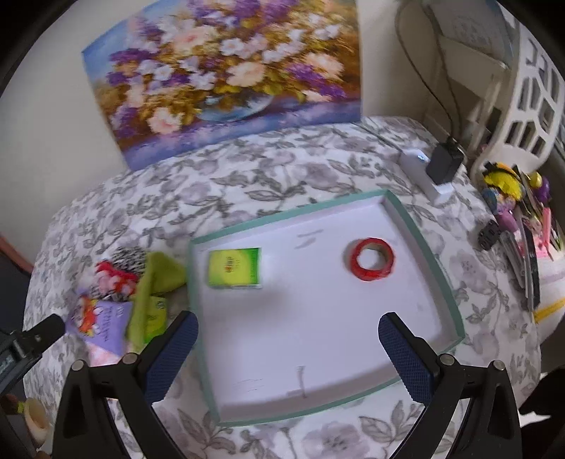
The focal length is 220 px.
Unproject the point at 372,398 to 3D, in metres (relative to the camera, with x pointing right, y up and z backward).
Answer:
(0.093, -0.161, -0.179)

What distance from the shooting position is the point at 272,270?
0.865ft

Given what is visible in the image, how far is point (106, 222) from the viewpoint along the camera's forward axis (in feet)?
1.170

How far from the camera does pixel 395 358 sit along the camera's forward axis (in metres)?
0.082

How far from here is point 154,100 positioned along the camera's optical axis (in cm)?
31.3

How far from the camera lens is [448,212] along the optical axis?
0.285m

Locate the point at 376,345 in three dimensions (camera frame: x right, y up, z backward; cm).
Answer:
(9.9, -10.6, -20.7)

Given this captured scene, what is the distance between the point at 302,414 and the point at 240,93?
1.704ft

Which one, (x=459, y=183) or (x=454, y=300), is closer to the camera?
(x=454, y=300)

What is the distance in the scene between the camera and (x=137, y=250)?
0.223 metres

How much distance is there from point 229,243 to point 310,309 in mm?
140

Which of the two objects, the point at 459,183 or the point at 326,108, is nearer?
the point at 459,183

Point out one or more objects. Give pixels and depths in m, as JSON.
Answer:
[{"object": "green tissue pack", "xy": [235, 267], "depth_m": 0.244}, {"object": "red tape roll", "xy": [371, 263], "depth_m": 0.255}, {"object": "yellow-green cloth", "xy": [159, 272], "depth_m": 0.243}, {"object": "black charger", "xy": [438, 170], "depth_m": 0.261}, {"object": "flower painting", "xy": [230, 74], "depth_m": 0.312}]

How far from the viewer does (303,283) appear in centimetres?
25.2

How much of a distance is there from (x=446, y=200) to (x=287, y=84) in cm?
37.3

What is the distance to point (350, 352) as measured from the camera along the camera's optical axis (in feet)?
0.680

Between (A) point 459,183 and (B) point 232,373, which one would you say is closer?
(B) point 232,373

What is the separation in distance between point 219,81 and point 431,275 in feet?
1.610
